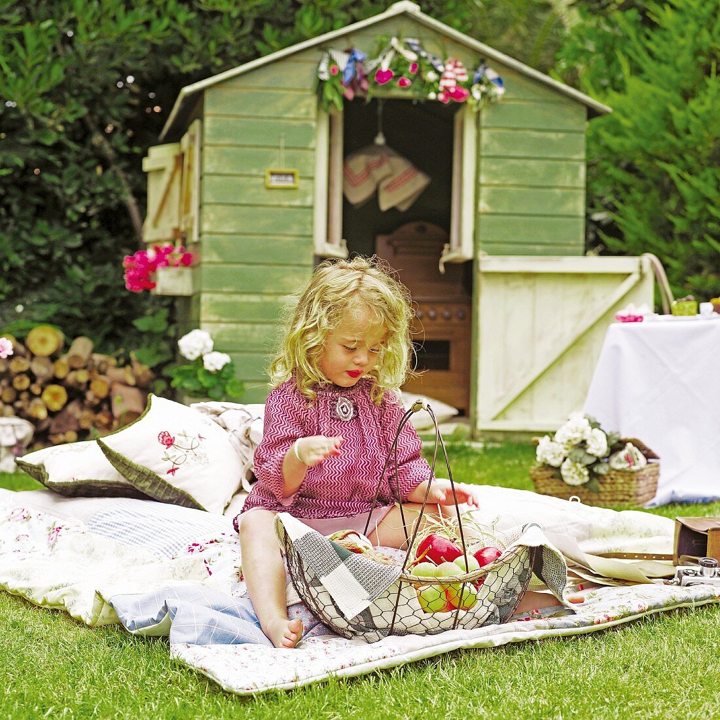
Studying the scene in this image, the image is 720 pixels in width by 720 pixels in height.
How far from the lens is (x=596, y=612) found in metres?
2.40

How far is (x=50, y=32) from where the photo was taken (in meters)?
6.52

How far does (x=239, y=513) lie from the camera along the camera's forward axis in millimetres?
2754

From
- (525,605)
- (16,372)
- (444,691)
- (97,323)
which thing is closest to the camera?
(444,691)

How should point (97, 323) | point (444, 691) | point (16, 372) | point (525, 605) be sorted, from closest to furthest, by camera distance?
point (444, 691) → point (525, 605) → point (16, 372) → point (97, 323)

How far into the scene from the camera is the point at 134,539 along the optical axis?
316 centimetres

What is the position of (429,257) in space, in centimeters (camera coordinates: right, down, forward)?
(58, -87, 821)

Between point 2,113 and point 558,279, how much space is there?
13.2 ft

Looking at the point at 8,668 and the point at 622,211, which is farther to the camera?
the point at 622,211

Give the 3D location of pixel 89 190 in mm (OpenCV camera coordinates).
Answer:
(-2046, -1279, 7332)

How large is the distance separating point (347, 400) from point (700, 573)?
115 centimetres

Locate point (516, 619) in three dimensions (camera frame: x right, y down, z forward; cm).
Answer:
(39, 66, 245)

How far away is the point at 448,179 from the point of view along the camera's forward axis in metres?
8.66

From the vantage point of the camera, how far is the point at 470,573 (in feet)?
7.01

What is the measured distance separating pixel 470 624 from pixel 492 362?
4.44m

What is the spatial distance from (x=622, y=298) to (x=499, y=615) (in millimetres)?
4637

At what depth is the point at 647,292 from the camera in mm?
6582

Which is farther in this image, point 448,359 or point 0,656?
point 448,359

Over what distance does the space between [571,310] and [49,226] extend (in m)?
3.84

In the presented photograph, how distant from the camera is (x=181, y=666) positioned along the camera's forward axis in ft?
6.84

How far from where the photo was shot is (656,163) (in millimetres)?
7500

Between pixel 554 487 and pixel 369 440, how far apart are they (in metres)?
2.01
